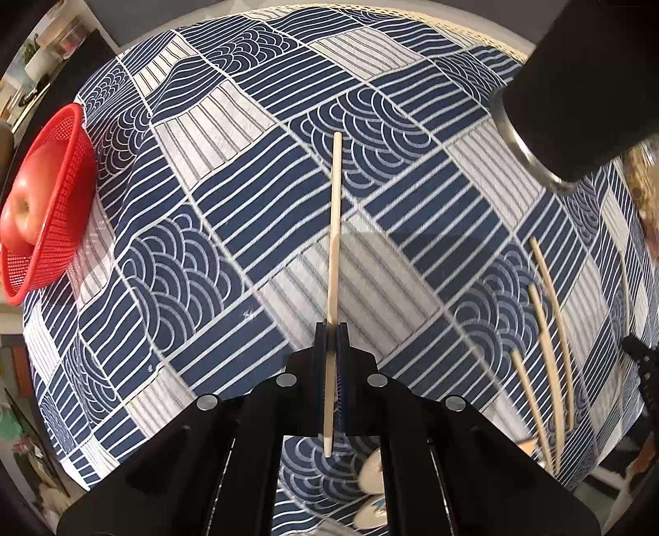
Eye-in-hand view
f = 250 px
The surface at (139, 273) lies at roughly 13 cm from the camera.
Relative to the camera, the surface at (185, 292) sits at a depth of 13 cm.
The z-distance from the camera to the surface at (310, 110) is 14 cm.
Measured point to point, the surface at (325, 160) and the surface at (472, 297) are 12 cm apart.
The estimated distance from the surface at (185, 292) to the surface at (153, 335) is 4 cm.
The camera sees the surface at (325, 160) at a depth of 14 cm.
Along the camera's viewing axis, the surface at (472, 297) is 13 cm out.
The estimated distance from the surface at (139, 273) to the surface at (349, 110) is 17 cm.
